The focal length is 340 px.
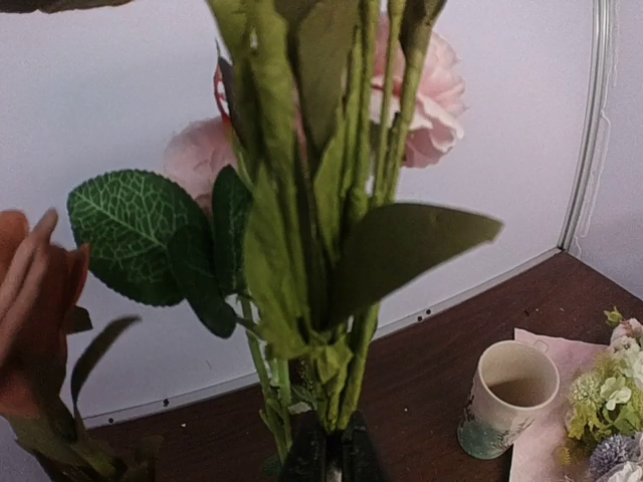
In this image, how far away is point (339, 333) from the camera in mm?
73

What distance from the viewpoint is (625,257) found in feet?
1.992

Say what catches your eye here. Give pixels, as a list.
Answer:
- cream patterned mug (507, 397)

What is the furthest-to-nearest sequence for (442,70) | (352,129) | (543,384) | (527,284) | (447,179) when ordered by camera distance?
1. (527,284)
2. (447,179)
3. (543,384)
4. (442,70)
5. (352,129)

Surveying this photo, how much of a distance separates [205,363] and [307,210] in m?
0.455

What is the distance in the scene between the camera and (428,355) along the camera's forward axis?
1.631 feet

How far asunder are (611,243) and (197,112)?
90.4cm

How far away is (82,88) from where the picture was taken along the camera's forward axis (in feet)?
0.804

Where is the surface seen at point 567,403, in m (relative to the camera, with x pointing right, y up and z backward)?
(0.345, -0.221, -0.375)

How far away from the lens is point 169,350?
1.366 feet

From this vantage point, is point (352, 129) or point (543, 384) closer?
point (352, 129)

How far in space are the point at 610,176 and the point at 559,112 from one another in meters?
0.233

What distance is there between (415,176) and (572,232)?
0.586m

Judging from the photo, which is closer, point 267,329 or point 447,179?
point 267,329

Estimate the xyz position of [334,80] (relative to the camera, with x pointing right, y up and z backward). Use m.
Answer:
(0.001, 0.030, -0.055)

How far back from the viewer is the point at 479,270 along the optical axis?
63.1cm

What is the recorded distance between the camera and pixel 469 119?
458 mm

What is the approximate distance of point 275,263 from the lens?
6.7cm
